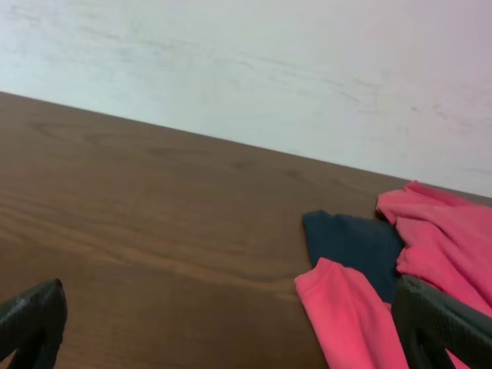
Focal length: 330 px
Operator: What is the remaining forward travel for the fingers to reach the black fabric at <358, 242>?
A: 25.2 cm
B: 14.2 cm
Robot: A: 25.2 cm
Operator: Could you tell me how far to the left or right the black fabric at <358, 242> is from the fingers?
A: 15.2 cm to the right
B: 15.2 cm to the left
Robot: A: 15.2 cm to the right
